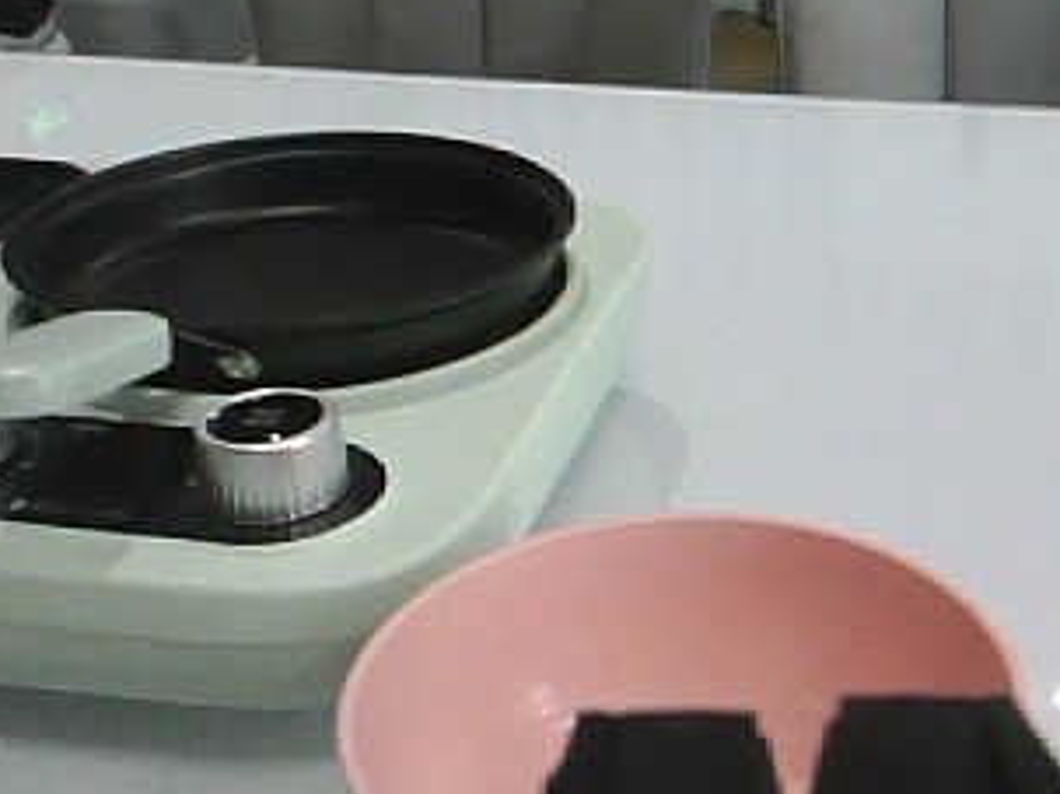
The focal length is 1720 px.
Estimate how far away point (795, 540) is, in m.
0.39
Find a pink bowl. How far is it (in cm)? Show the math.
Location: (771, 620)
Opposite edges: (355, 792), (942, 583)
Span in pixels = √((942 − 355)² + (792 − 583)²) = 623 px
True span ≈ 13.0 cm
Depth = focal length × true span / span in pixels = 1720 × 13.0 / 623 = 35.9 cm
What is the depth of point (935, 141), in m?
0.84
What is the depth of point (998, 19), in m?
1.31
